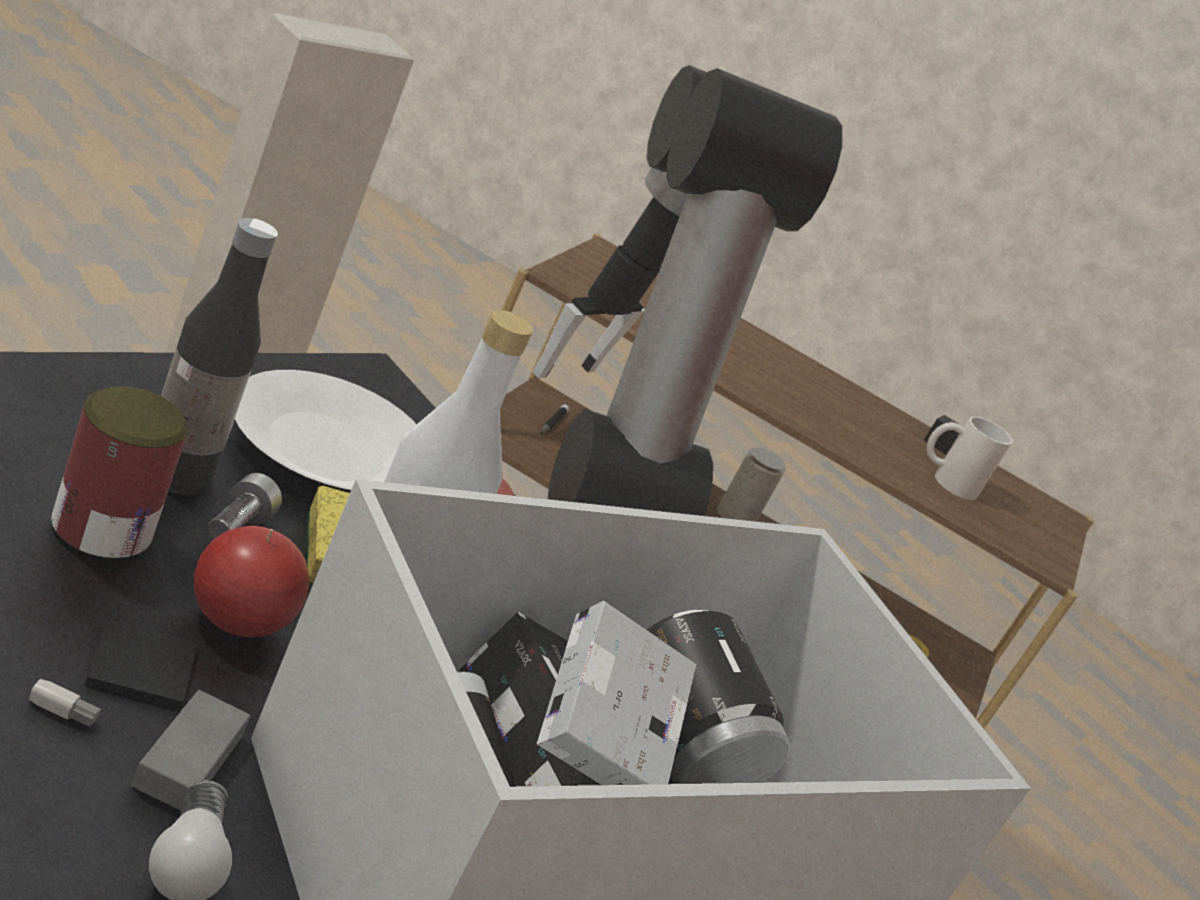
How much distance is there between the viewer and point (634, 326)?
2.136 m

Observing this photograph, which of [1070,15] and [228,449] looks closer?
[228,449]

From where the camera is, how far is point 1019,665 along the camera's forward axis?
203.6cm

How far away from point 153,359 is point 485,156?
3.054 m

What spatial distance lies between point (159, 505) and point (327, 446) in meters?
0.263

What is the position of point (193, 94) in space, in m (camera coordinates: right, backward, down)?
(-1.238, -4.515, -1.083)

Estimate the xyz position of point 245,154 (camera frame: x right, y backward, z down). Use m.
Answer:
(-0.580, -2.424, -0.483)

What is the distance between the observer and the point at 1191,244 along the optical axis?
12.037 ft

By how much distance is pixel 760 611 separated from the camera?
1.125 m

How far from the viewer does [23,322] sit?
3070 mm

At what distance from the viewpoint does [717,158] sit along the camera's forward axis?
106.2 centimetres

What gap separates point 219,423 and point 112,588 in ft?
0.549

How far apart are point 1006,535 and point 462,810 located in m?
1.453

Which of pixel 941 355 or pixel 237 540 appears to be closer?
pixel 237 540

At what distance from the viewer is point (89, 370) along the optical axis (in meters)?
1.293

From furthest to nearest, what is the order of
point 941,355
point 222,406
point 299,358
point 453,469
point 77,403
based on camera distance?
point 941,355 → point 299,358 → point 77,403 → point 222,406 → point 453,469

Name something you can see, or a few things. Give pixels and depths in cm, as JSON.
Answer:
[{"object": "plug", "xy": [63, 702], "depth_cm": 94.1}, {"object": "bottle", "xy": [218, 356], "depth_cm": 113.6}]

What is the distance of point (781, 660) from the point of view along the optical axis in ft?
3.677
